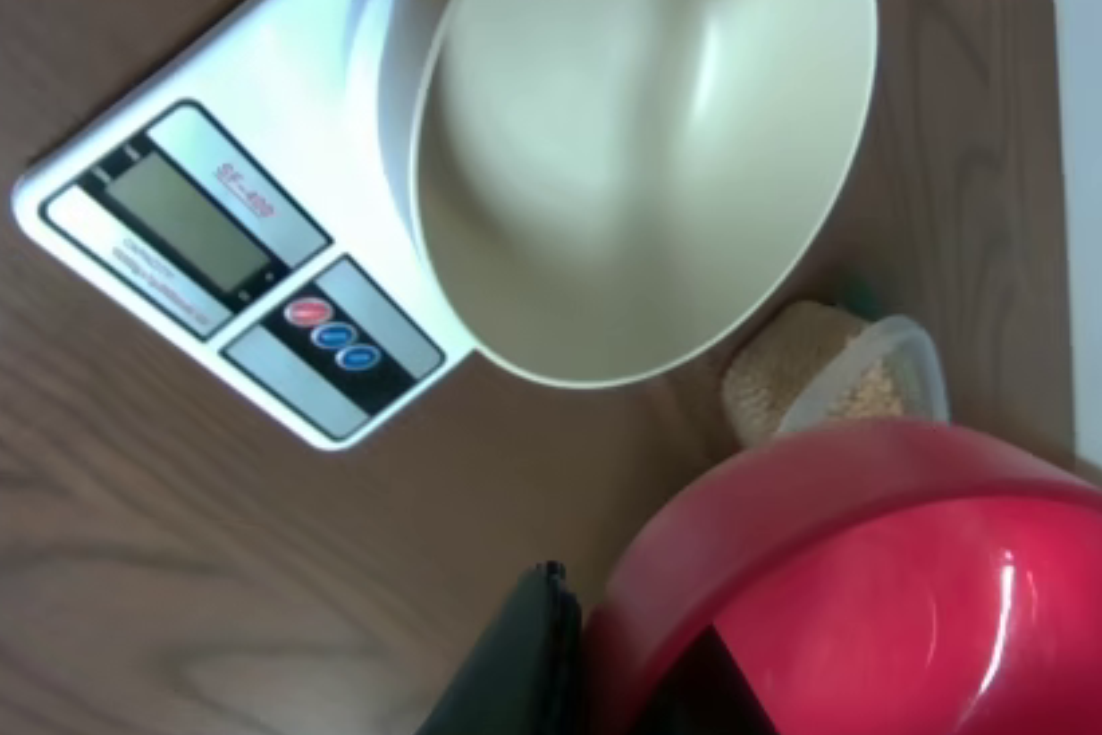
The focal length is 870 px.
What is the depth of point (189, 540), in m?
0.341
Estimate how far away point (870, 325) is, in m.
0.460
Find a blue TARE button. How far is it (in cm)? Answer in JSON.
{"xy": [363, 355], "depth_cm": 32.7}
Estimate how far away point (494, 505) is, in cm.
43.5
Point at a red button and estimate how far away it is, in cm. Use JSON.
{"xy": [309, 312], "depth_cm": 30.6}
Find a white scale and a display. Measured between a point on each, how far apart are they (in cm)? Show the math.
White scale: at (213, 202), depth ≈ 26.8 cm
Display: at (154, 189), depth ≈ 25.7 cm
Difference across the image ≈ 1.3 cm
Depth difference = 26.8 - 25.7 = 1.1 cm
Total distance = √(difference across the image² + depth difference²) = √(1.3² + 1.1²) = 1.7 cm
